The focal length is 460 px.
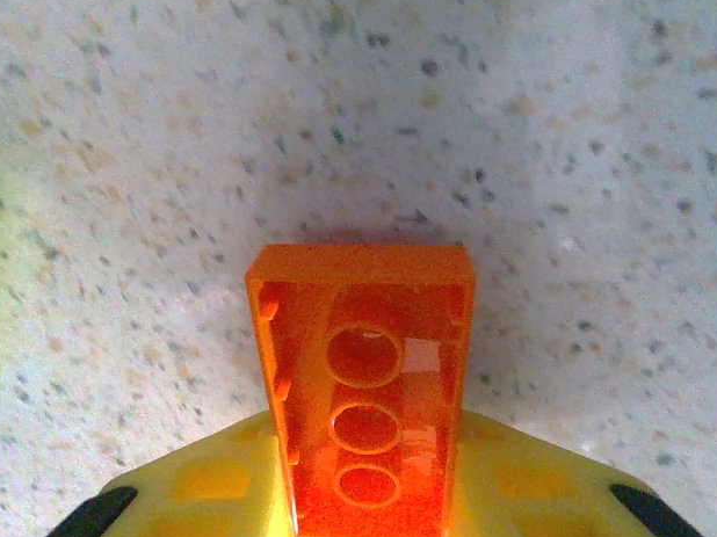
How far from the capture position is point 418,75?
6.2 cm

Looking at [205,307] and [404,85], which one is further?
[205,307]

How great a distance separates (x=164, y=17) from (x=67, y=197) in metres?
0.035

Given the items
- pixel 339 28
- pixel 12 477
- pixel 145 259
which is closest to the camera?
pixel 339 28

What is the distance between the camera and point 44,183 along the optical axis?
7.5 cm

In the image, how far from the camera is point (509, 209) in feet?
0.234

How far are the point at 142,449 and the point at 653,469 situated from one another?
0.118 m

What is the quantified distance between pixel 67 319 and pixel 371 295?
6.3 centimetres

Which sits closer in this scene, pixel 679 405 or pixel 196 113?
pixel 196 113

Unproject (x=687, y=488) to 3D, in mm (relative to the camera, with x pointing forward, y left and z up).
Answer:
(102, -75, -51)

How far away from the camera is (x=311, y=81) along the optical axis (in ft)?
0.209

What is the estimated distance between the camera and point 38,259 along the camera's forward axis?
0.272ft

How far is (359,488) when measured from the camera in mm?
85

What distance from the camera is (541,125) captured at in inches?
2.53

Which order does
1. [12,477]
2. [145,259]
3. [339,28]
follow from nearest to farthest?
1. [339,28]
2. [145,259]
3. [12,477]

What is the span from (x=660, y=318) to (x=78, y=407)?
12.2cm

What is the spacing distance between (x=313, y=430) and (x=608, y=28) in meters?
0.078

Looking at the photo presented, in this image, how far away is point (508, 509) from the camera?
0.188 ft

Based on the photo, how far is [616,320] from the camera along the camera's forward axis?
0.080 meters

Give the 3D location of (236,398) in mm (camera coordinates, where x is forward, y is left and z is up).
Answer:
(98, 26, -28)

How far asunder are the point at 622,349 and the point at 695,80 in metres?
0.047

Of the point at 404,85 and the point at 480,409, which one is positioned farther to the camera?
the point at 480,409

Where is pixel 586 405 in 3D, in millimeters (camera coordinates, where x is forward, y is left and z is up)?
(91, -46, -28)
